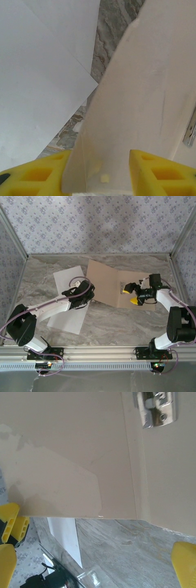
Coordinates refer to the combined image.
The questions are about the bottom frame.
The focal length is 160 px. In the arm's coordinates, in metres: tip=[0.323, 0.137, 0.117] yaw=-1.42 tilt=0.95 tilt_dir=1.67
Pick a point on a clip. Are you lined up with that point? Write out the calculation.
Clip: at (156, 409)
Going straight down, the gripper lands at: (181, 501)
Error right in the picture ≈ -0.032 m
Error up in the picture ≈ 0.080 m
Picture right, in the arm's axes = (cos(yaw), sin(yaw)) = (cos(-1.42), sin(-1.42)) = (0.150, -0.989)
Picture up, in the arm's axes = (-sin(yaw), cos(yaw)) = (0.989, 0.150)
Move = error right · picture right + error up · picture up = -0.032 · (0.150, -0.989) + 0.080 · (0.989, 0.150) = (0.074, 0.044) m
Target = tip + move = (0.323, 0.137) + (0.074, 0.044) = (0.397, 0.181) m
Length of the move = √(0.074² + 0.044²) = 0.086 m
Lined up (within 0.02 m)? 0.086 ≥ 0.02, so no
